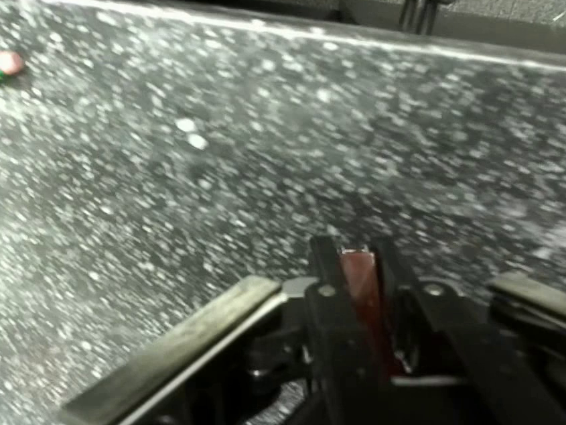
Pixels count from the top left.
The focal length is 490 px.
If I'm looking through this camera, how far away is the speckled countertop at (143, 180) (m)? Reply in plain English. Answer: Measured from the camera, the speckled countertop at (143, 180) is 0.208 meters away.
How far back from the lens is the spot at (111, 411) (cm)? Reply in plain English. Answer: The spot at (111, 411) lies at roughly 8.4 centimeters from the camera.
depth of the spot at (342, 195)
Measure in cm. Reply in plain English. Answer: The spot at (342, 195) sits 20.4 centimeters from the camera.
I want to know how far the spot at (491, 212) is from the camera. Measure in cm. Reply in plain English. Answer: The distance from the camera to the spot at (491, 212) is 20.1 centimeters.
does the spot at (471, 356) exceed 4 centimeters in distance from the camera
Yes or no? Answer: yes
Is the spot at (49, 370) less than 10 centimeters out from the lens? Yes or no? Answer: no
